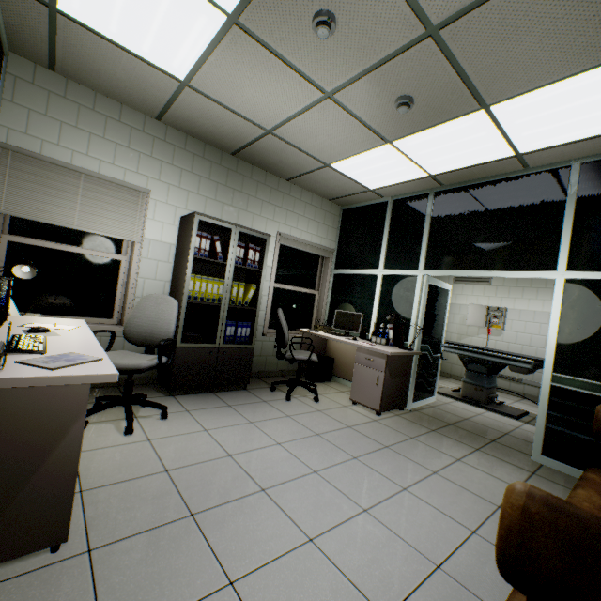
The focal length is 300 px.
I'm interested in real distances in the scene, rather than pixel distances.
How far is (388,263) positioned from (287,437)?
3189mm

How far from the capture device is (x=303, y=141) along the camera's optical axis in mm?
3684

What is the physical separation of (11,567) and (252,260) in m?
3.48

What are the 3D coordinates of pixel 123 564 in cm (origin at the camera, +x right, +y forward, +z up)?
(-83, 140, -124)

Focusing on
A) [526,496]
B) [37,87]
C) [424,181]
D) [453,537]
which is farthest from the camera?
[424,181]

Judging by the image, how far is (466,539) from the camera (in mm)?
1894

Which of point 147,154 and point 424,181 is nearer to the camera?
point 147,154

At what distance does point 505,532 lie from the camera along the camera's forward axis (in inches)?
28.6

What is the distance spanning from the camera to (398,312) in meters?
4.69

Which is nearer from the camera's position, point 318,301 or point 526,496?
point 526,496

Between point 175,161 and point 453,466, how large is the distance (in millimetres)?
4662

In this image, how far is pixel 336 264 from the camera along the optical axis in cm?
582

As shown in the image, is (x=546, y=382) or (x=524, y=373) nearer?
(x=546, y=382)

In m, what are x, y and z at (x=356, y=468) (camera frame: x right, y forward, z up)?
(0.48, 2.56, -1.43)

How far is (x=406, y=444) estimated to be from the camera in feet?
10.4

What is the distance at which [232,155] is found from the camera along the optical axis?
436cm

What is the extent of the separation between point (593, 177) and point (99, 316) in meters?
5.70

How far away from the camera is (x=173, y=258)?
397cm

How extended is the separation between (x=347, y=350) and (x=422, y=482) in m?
2.78

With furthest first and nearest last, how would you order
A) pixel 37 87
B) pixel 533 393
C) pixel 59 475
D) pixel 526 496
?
pixel 533 393 → pixel 37 87 → pixel 59 475 → pixel 526 496

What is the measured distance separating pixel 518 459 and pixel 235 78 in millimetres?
4774

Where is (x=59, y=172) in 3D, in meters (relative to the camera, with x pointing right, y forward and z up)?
(-2.51, 3.13, 1.34)

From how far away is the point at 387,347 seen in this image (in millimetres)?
4191
